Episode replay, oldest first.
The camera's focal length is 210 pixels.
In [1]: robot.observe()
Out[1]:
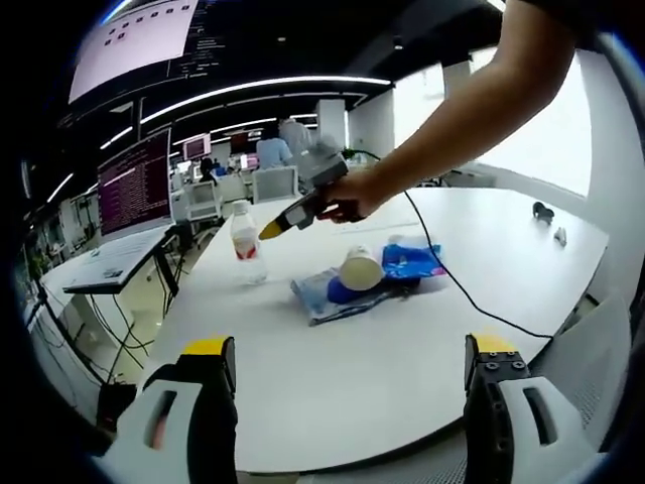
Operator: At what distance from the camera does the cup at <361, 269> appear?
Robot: 0.372 m.
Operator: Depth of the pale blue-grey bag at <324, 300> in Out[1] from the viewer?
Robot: 0.369 m.
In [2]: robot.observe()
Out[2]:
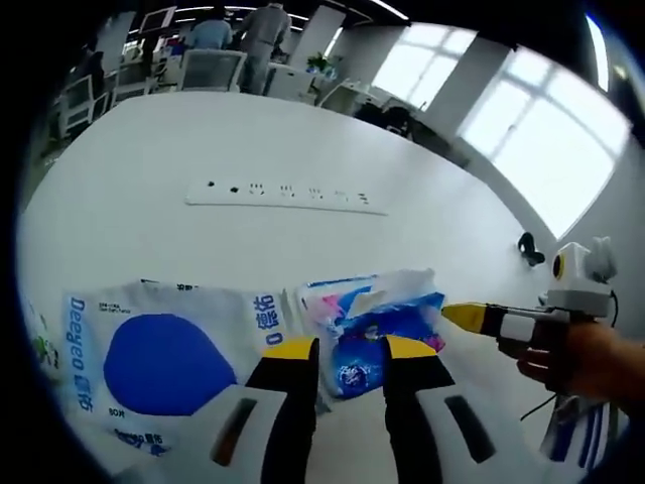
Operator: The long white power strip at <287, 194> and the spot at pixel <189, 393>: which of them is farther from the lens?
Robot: The long white power strip at <287, 194>.
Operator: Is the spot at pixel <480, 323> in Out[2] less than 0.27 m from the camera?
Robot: Yes.
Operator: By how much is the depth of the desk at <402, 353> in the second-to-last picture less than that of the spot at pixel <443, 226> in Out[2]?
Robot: 0.153 m.
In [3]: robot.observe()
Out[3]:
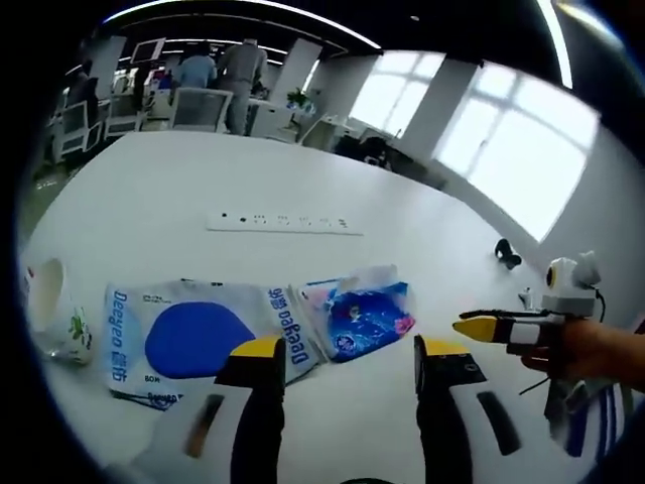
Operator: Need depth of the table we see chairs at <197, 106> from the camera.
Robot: 0.973 m.
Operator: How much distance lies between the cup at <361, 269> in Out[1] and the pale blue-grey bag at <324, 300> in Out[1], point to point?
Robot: 0.086 m.
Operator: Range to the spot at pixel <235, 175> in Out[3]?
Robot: 0.417 m.
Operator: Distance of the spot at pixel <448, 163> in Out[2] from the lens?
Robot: 1.027 m.
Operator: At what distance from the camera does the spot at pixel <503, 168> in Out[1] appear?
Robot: 2.008 m.
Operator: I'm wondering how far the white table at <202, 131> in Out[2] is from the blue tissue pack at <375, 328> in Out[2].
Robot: 0.430 m.
